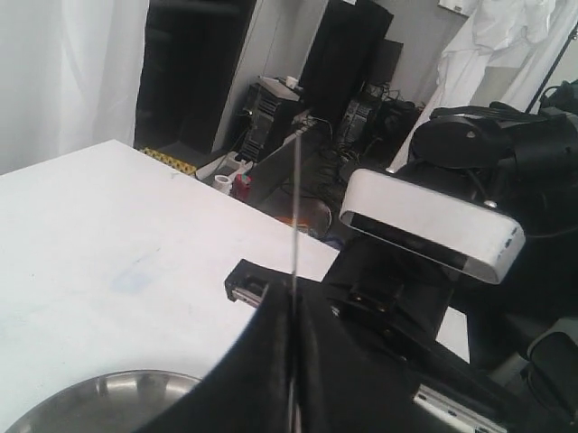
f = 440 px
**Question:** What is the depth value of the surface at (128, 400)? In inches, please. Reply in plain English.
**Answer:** The distance from the camera to the surface at (128, 400) is 16.8in.

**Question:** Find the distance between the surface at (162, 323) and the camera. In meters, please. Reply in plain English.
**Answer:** The depth of the surface at (162, 323) is 0.528m.

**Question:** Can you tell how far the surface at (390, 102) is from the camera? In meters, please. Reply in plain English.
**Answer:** The surface at (390, 102) is at a depth of 3.616m.

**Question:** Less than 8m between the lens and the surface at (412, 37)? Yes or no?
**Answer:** Yes.

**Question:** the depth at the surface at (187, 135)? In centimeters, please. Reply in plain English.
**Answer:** From the viewpoint of this photo, the surface at (187, 135) is 259.1cm away.

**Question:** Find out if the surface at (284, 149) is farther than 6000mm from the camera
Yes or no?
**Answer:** No.

